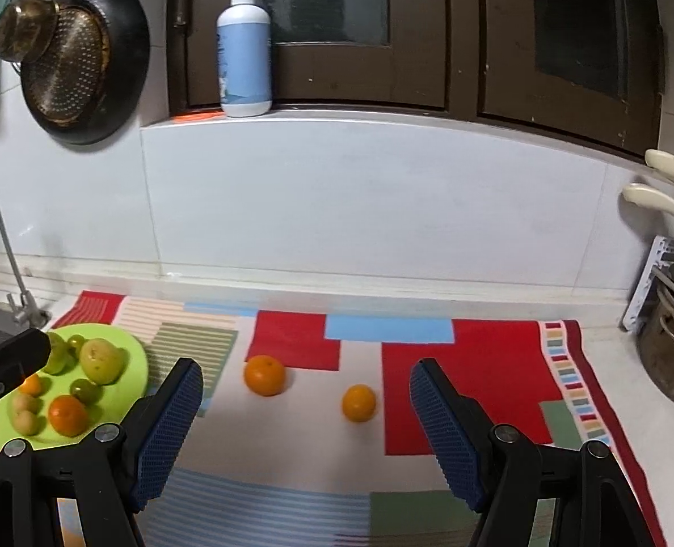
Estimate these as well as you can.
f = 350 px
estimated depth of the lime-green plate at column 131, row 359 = 33 cm
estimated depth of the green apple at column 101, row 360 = 29 cm
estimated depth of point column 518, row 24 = 32 cm
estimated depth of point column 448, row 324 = 42 cm
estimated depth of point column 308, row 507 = 23 cm
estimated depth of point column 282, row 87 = 39 cm
